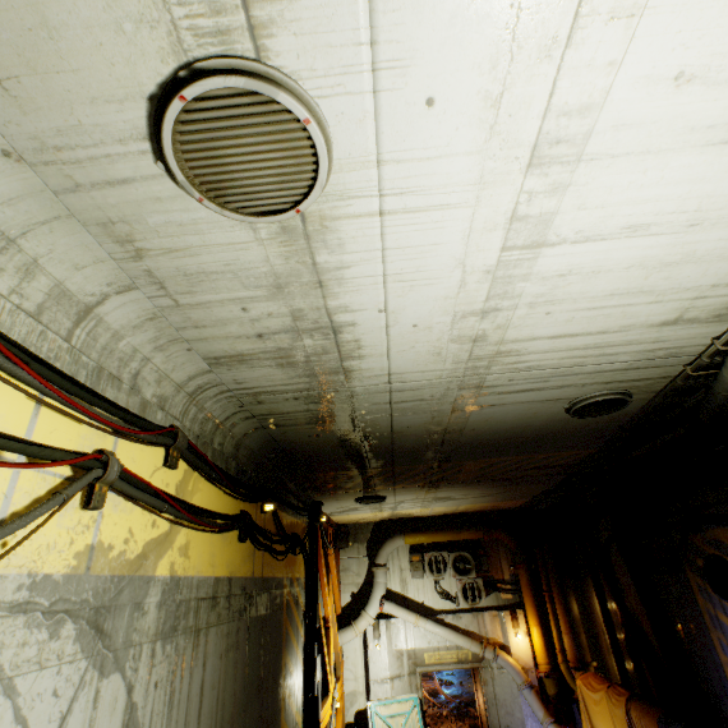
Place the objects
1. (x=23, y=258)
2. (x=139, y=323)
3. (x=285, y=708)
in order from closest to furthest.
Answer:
(x=23, y=258) < (x=139, y=323) < (x=285, y=708)

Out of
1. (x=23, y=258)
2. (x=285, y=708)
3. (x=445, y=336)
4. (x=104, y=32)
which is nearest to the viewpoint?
(x=104, y=32)

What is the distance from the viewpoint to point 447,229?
262cm

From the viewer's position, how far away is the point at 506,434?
6.68 metres

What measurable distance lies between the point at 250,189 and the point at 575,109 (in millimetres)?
1674

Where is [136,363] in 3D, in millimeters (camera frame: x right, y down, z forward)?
(-1881, -6, 3394)

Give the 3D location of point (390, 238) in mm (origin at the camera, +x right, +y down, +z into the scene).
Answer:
(171, -816, 2651)

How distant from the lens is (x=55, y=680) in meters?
2.40

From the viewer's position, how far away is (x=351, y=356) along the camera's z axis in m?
4.01

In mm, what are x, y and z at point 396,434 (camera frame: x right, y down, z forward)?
(505, 1089, 6281)

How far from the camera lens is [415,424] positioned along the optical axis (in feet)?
19.4

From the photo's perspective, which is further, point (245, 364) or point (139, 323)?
point (245, 364)

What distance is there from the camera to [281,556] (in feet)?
23.9

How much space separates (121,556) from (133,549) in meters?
0.14

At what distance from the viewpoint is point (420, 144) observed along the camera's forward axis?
2.09 metres

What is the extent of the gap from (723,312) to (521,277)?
2.22 metres

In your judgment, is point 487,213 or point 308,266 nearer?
point 487,213

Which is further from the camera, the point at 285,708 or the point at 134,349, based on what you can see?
the point at 285,708

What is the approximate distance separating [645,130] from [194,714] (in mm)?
5745

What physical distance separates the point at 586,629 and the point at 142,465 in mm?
15460

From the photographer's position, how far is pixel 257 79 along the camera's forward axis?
1.70m

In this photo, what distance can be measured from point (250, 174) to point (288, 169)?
194 millimetres

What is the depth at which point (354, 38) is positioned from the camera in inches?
65.7
